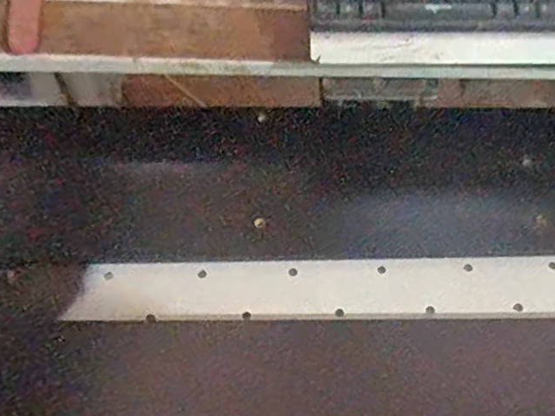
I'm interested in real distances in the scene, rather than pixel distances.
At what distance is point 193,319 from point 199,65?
10.93 inches

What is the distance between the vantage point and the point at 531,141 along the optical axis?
68.7 centimetres

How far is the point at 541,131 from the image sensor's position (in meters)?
0.684

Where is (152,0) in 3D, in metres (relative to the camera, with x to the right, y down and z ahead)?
(-0.139, -0.234, 0.695)

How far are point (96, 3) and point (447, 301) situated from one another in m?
0.515

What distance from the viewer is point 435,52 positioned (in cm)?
60.9

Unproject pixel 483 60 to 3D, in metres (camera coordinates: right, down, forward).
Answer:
(0.217, -0.156, 0.599)

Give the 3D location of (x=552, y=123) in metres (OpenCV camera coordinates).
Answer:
(0.336, -0.104, 0.681)

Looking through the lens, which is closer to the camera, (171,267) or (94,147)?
(171,267)

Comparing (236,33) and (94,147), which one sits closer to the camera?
(236,33)

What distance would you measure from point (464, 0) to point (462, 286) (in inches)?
12.17

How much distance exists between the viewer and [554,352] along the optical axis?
1.919 feet

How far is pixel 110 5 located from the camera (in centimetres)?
68.8

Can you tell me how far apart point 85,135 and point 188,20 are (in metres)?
0.189

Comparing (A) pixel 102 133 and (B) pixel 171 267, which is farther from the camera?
(A) pixel 102 133

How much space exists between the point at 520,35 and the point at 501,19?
2.6cm

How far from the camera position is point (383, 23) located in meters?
0.611

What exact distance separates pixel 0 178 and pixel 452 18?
53.6 centimetres

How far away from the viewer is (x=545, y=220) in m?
0.669

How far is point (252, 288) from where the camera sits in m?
0.648

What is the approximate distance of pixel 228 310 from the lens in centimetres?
63.5
